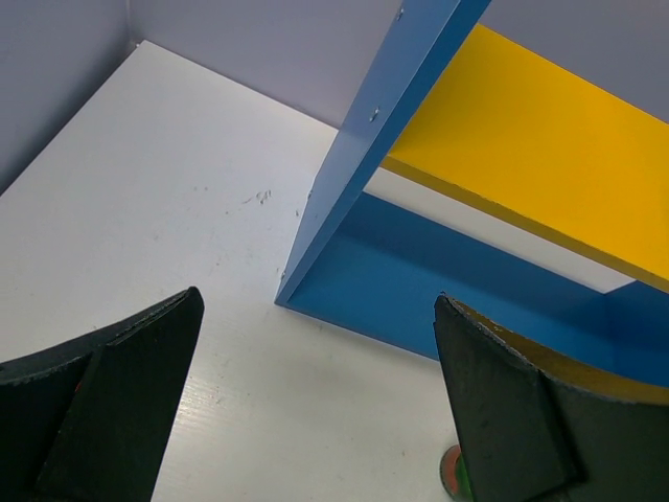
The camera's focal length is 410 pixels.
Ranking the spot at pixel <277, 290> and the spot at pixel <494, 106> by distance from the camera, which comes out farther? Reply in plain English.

The spot at pixel <277, 290> is farther.

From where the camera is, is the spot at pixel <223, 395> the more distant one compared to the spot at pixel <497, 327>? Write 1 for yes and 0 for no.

1

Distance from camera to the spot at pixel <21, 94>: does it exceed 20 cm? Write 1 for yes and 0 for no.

1

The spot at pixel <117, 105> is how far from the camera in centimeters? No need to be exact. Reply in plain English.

It's roughly 52 cm from the lens.

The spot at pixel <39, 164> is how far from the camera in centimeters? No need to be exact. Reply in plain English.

Depth: 45 cm.

